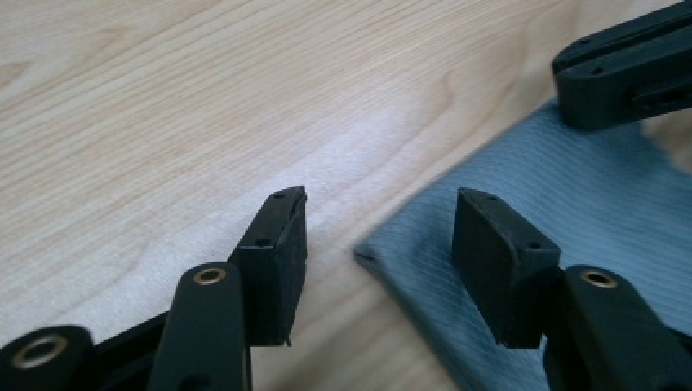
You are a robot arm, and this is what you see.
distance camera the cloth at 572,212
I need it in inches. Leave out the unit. 4.5
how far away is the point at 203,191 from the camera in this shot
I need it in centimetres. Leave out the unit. 11.6
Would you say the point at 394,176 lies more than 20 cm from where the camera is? no
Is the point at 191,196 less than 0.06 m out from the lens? no
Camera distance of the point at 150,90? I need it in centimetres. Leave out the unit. 13.2
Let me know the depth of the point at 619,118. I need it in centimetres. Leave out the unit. 11.4
